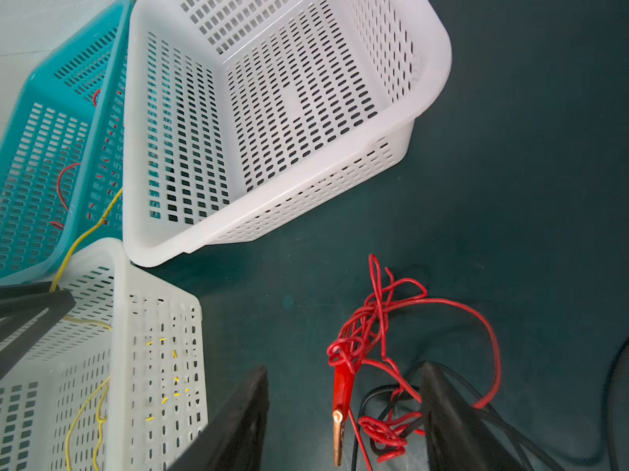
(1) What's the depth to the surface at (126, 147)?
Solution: The depth is 26.0 cm.
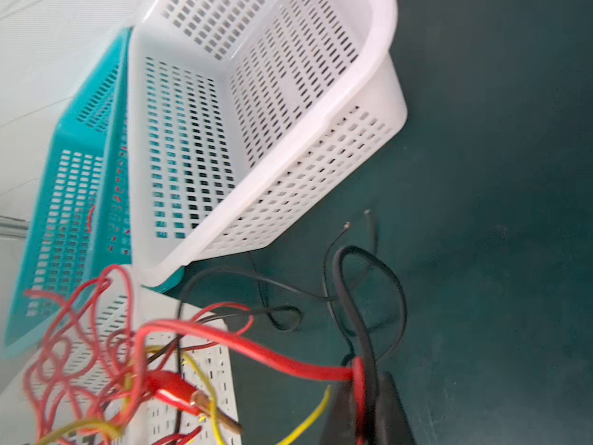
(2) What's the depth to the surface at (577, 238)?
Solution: The depth is 14.9 cm.
